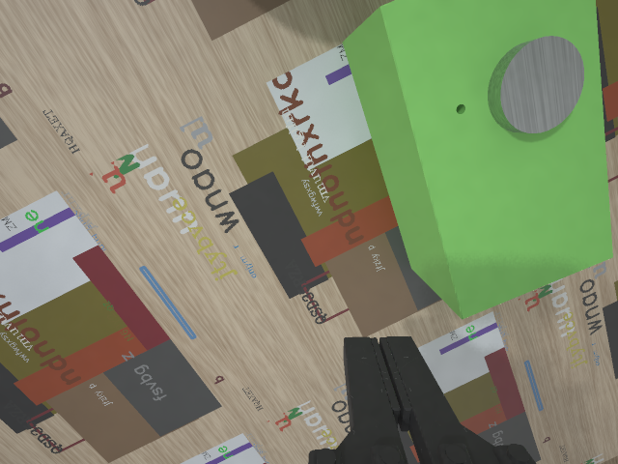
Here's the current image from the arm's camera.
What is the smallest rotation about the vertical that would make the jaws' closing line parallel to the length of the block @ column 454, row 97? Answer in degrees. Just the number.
69

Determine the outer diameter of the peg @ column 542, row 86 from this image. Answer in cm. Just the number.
3.6

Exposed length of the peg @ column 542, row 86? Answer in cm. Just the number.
0.8

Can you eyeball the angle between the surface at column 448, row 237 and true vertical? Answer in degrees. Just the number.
90

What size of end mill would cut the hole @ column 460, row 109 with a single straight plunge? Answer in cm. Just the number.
0.4

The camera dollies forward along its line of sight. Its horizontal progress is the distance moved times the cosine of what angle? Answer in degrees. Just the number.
70

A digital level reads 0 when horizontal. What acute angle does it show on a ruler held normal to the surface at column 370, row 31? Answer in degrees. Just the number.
0

